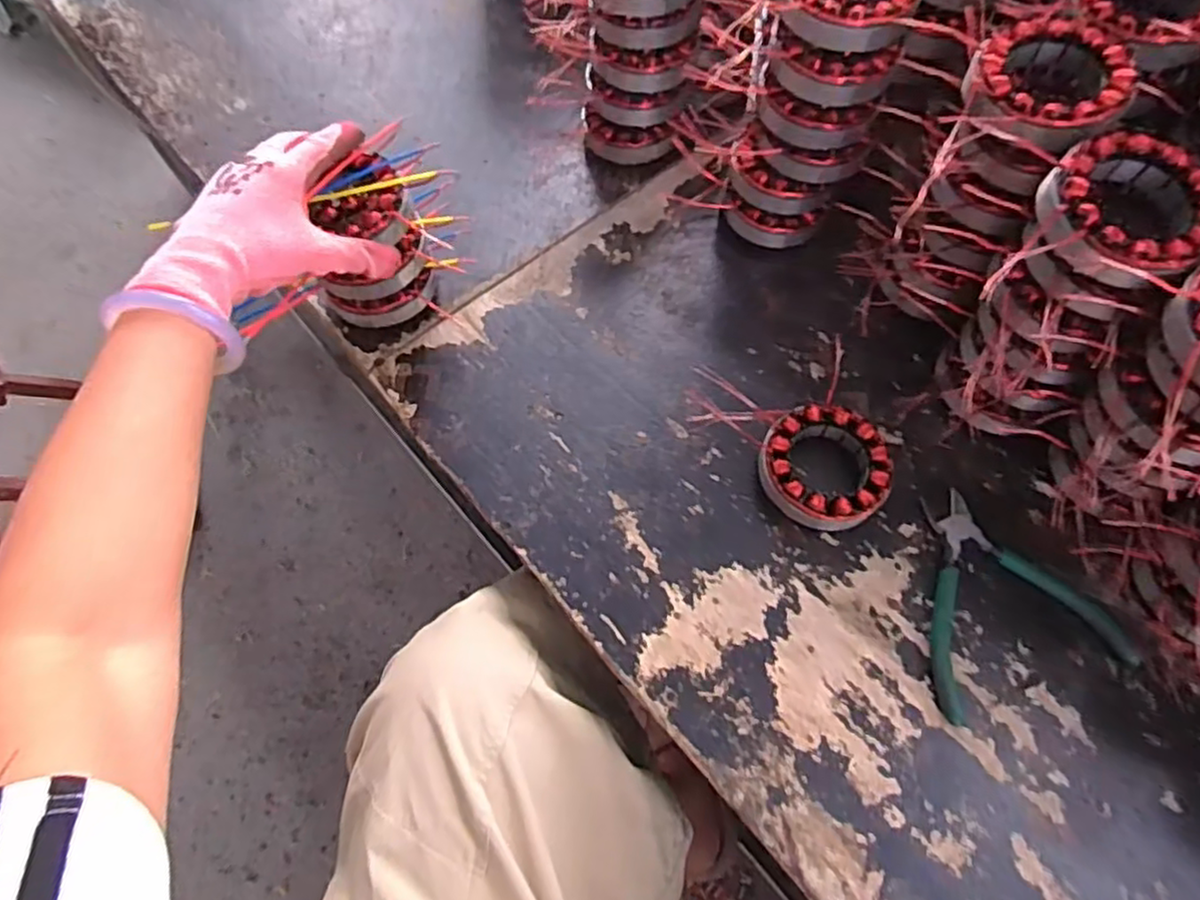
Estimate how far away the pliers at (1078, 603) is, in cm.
46.0
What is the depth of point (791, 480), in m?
0.473
